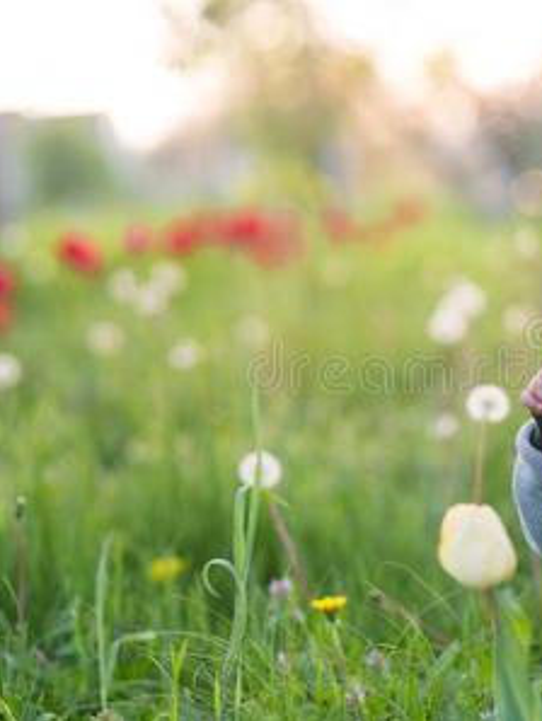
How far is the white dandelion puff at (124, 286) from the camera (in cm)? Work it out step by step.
Edges: (124, 268), (124, 304)
True size ≈ 12.5 cm
Size in pixels = 304 − 268 = 36 px
Focal length ≈ 1320 px
Depth = focal length × true size / size in pixels = 1320 × 12.5 / 36 = 458.3 cm
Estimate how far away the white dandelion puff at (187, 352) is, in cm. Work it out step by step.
Edges: (167, 355), (202, 355)
True size ≈ 9.3 cm
Size in pixels = 202 − 167 = 35 px
Depth = focal length × true size / size in pixels = 1320 × 9.3 / 35 = 350.7 cm
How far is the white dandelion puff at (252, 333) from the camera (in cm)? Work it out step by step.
Edges: (235, 331), (270, 331)
True size ≈ 12.1 cm
Size in pixels = 270 − 235 = 35 px
Depth = focal length × true size / size in pixels = 1320 × 12.1 / 35 = 456.3 cm
